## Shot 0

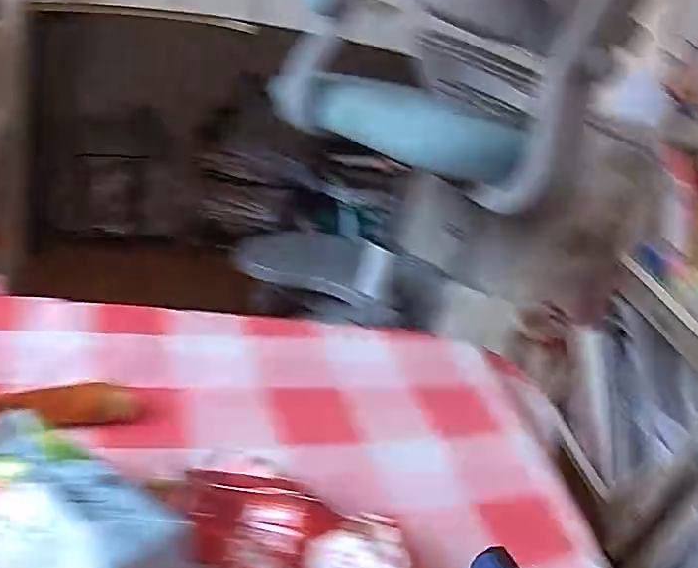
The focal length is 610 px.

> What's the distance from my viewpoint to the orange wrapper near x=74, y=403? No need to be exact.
31 centimeters.
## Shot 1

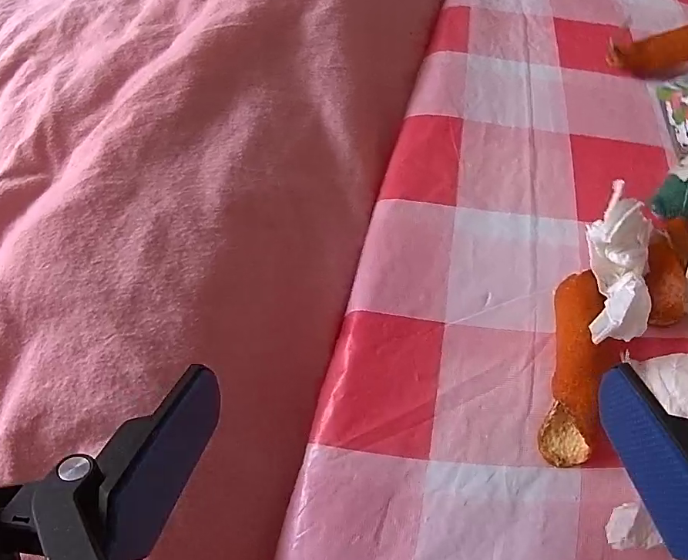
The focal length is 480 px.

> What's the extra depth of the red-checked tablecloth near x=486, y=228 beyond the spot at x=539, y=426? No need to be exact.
4 centimeters.
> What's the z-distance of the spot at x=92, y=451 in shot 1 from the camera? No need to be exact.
14 centimeters.
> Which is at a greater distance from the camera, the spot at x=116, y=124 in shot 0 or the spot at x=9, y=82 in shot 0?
The spot at x=116, y=124 in shot 0.
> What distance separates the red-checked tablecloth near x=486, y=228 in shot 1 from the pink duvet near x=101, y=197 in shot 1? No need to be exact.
16 centimeters.
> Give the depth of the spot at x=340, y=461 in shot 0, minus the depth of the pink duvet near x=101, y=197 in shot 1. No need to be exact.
18 centimeters.
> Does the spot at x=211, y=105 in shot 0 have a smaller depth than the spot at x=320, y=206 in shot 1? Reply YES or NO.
NO.
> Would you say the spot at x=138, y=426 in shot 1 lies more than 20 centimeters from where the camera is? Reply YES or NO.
NO.
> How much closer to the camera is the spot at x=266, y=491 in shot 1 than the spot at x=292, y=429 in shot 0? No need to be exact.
20 centimeters.
